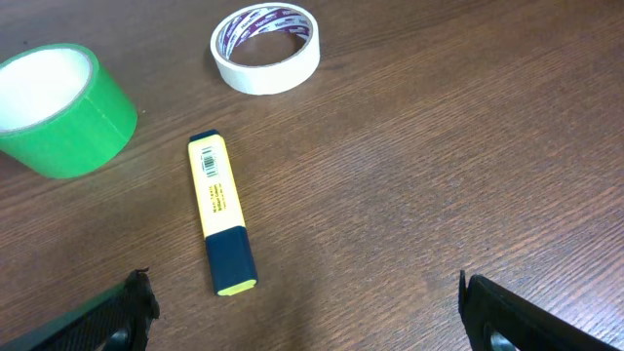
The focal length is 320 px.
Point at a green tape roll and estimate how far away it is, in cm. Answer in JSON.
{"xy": [68, 112], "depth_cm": 19.9}
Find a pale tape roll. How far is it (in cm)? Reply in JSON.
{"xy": [267, 18], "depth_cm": 29.0}
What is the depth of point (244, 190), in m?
0.22
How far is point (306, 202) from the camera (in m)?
0.21
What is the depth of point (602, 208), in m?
0.19
